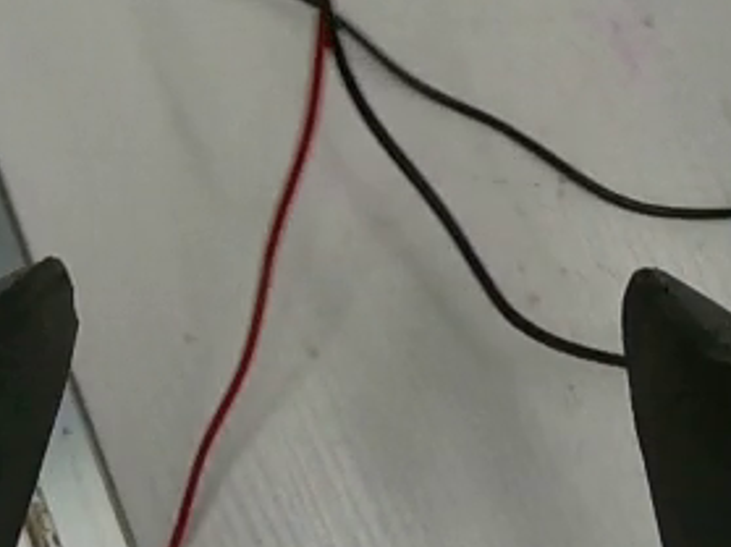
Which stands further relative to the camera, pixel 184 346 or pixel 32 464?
pixel 184 346

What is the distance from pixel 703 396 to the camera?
4.48 inches

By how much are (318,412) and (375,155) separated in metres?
0.077

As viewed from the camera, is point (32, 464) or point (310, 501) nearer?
point (32, 464)

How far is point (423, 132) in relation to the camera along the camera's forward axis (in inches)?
12.00

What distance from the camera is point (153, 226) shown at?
31.4 centimetres

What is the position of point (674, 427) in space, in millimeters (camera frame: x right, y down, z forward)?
(38, 19, 126)

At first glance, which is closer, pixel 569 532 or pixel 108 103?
pixel 569 532

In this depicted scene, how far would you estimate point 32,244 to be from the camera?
1.046ft

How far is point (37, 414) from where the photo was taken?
137 mm

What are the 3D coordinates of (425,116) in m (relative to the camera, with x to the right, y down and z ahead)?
(0.018, -0.047, 0.305)

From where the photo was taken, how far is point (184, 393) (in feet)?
1.009

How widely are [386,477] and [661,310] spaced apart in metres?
0.177

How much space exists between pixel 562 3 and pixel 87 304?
17.0 centimetres

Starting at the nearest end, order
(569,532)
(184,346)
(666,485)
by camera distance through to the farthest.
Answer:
(666,485), (569,532), (184,346)

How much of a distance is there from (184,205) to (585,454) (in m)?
0.138

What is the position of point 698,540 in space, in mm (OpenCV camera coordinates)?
(38, 30, 117)

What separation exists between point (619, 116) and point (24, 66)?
18.7 centimetres

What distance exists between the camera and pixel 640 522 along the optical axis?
0.939 feet

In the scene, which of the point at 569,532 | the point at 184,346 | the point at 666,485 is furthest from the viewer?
the point at 184,346

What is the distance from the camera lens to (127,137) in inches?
12.52

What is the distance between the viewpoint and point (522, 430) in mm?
293

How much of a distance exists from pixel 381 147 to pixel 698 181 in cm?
9.3
